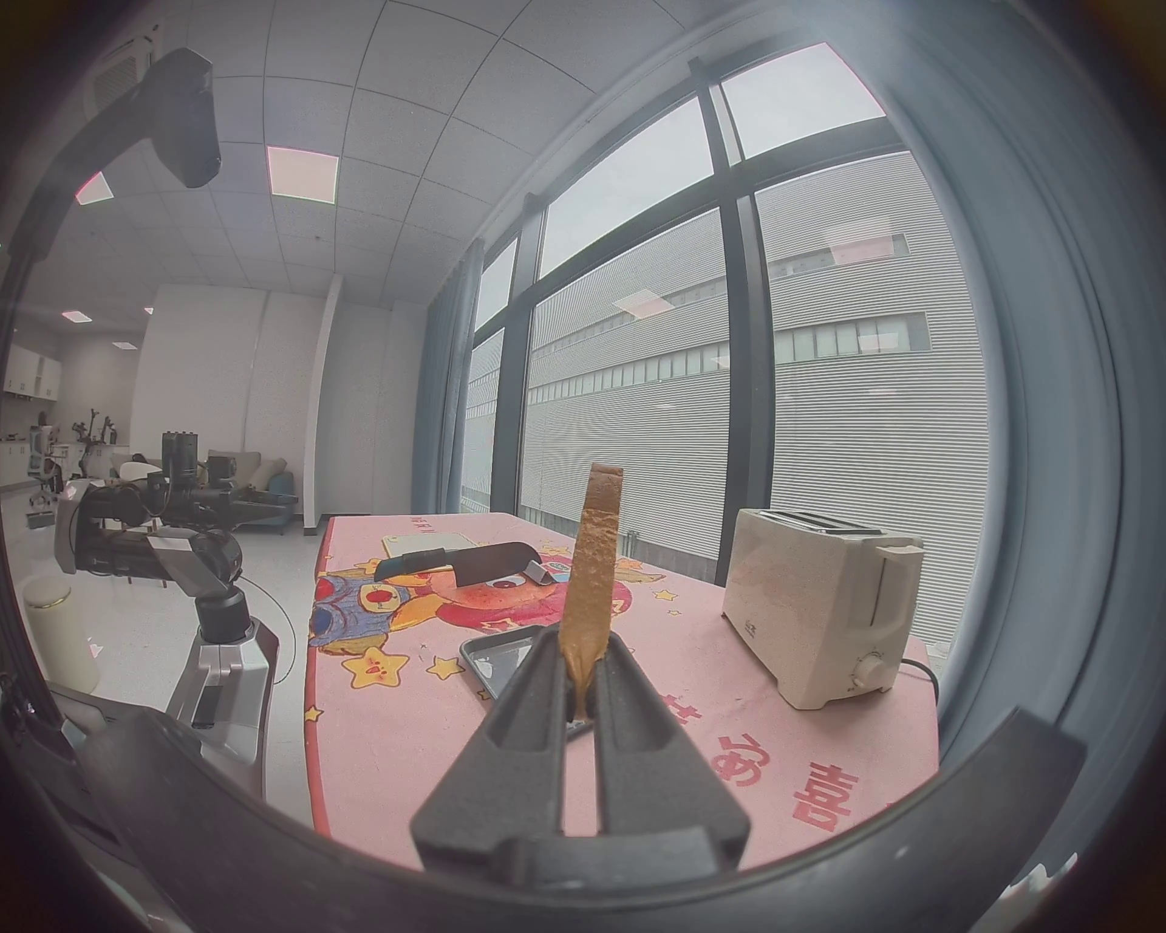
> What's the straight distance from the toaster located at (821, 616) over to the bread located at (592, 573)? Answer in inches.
10 inches
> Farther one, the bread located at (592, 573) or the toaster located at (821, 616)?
The toaster
